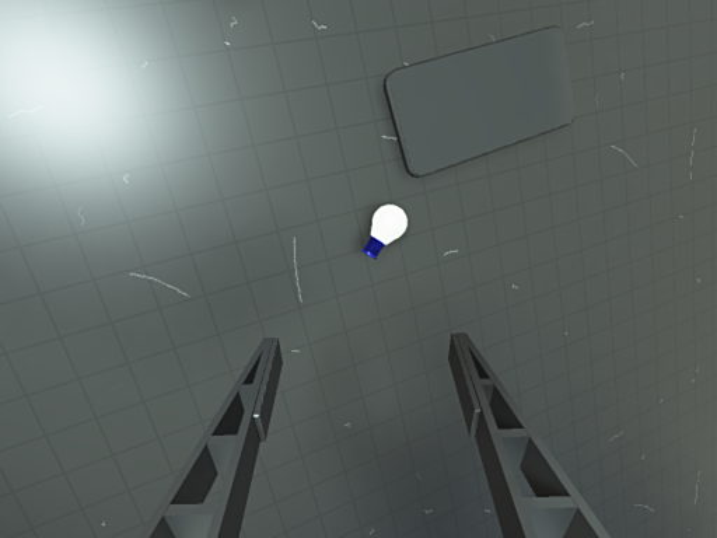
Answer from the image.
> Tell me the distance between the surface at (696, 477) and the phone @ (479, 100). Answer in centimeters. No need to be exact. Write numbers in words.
forty-nine centimetres
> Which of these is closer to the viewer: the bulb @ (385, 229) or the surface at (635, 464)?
the bulb @ (385, 229)
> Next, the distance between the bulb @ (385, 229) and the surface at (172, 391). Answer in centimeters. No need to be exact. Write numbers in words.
seventeen centimetres
